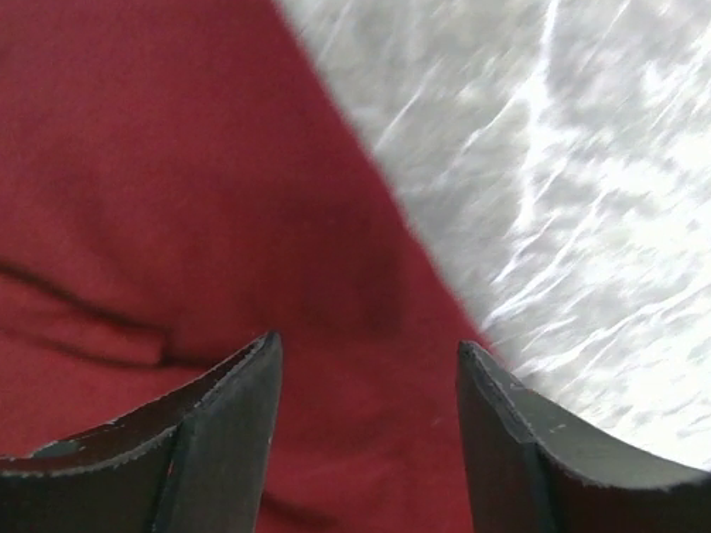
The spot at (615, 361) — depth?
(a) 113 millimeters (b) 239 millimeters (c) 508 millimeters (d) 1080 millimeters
(b) 239 millimeters
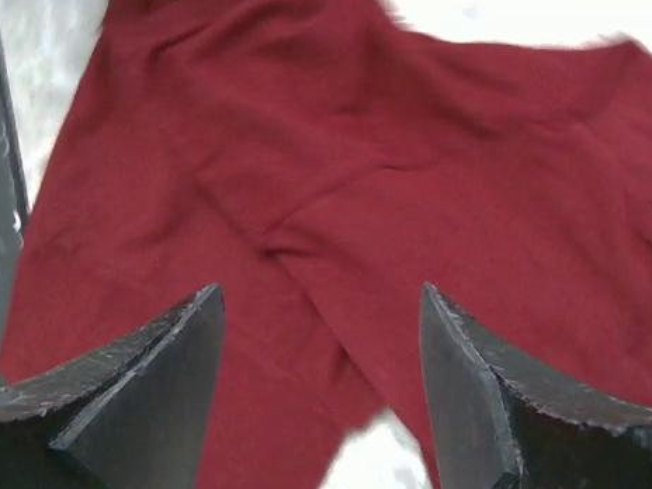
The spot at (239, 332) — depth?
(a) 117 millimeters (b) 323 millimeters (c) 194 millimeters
(b) 323 millimeters
